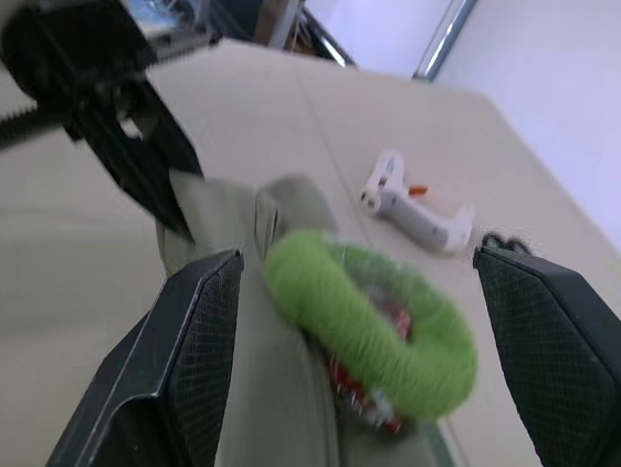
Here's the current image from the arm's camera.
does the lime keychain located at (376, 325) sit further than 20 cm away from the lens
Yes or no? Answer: No
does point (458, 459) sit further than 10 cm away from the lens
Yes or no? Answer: Yes
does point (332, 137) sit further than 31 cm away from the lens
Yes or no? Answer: Yes
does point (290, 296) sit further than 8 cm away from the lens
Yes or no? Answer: Yes
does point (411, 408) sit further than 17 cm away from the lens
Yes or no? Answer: No
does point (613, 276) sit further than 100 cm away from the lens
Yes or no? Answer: No
